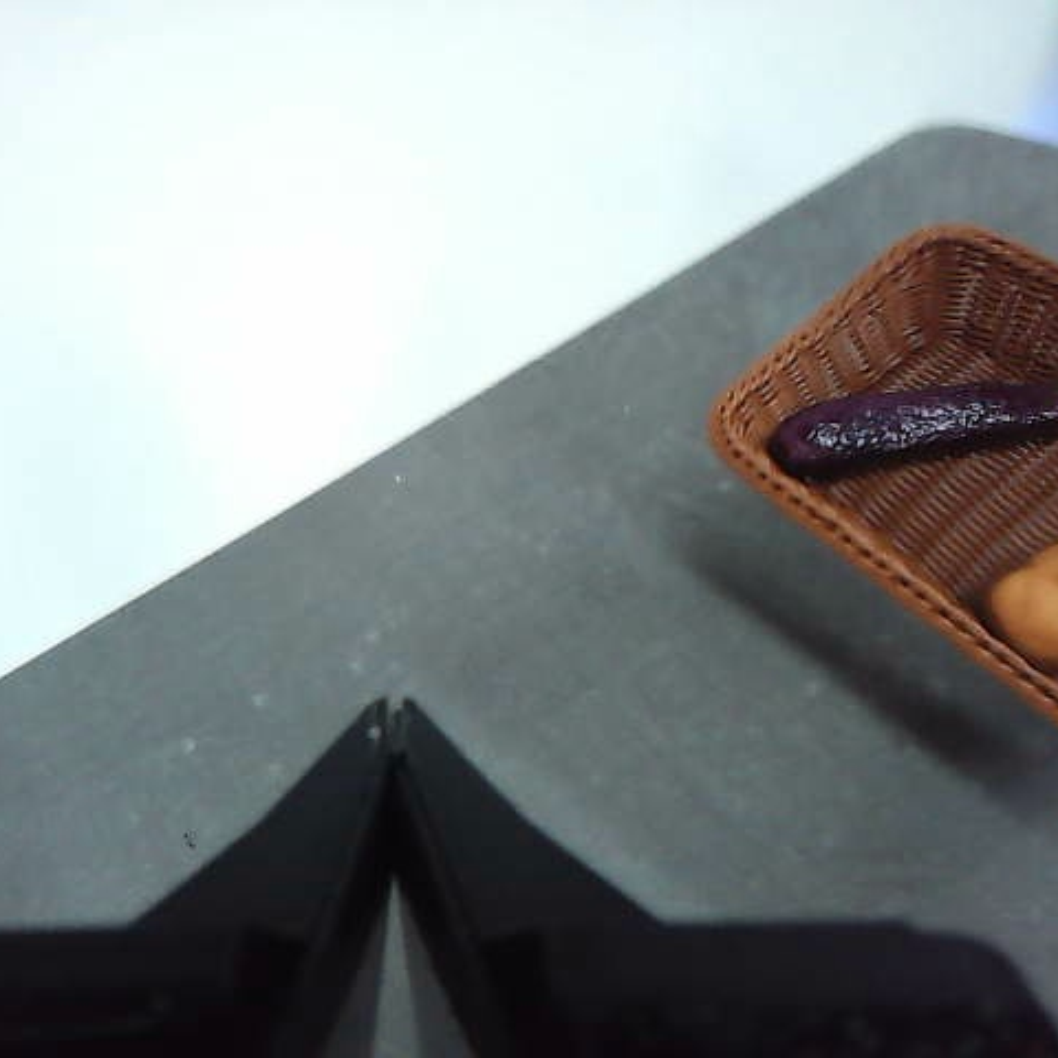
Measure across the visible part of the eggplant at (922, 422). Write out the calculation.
True size ~ 3.8 cm
Edge pixels: (916, 390), (929, 455)
Size in the image = sqrt((929 - 916)**2 + (455 - 390)**2) = 66 px
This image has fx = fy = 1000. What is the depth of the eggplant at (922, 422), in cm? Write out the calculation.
Depth = focal length * true size / size in the image = 1000 * 3.8 / 66 = 57.6 cm
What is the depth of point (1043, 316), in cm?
57.8
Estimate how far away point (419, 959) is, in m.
0.10
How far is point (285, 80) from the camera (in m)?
0.74
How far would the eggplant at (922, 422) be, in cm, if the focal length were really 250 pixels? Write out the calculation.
Depth = focal length * true size / size in the image = 250 * 3.8 / 66 = 14.4 cm
